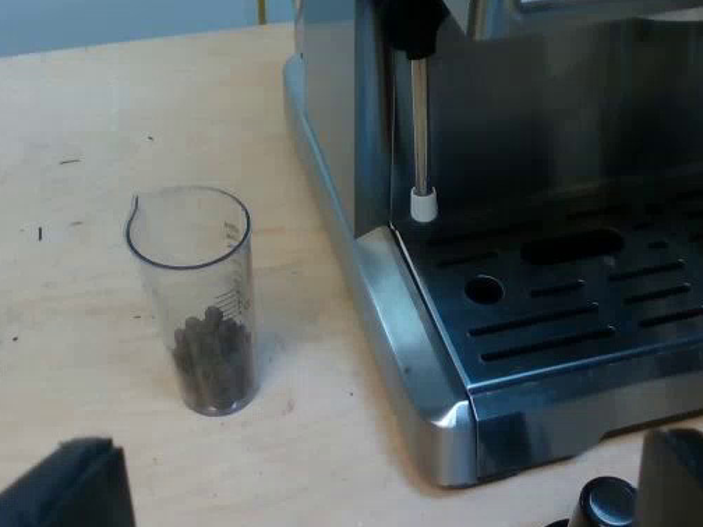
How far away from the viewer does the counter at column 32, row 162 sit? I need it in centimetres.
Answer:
Close to 56.1 centimetres.
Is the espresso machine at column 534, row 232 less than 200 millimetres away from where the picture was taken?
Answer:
No.
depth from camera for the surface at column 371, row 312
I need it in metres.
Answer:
It's roughly 0.415 metres from the lens.
